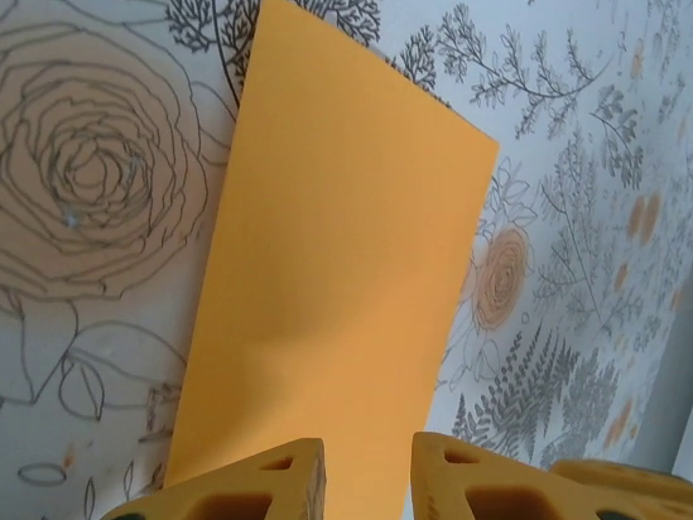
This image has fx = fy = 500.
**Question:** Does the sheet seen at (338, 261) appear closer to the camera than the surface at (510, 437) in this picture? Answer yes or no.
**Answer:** Yes.

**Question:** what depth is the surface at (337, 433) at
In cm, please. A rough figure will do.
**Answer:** 13cm.

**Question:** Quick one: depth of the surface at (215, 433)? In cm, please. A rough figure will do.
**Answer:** 10cm.

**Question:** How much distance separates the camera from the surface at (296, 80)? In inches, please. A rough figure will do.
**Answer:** 4in.

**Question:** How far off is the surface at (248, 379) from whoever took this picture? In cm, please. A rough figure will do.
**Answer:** 10cm.

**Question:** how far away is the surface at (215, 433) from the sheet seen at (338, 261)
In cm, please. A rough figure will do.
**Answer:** 5cm.

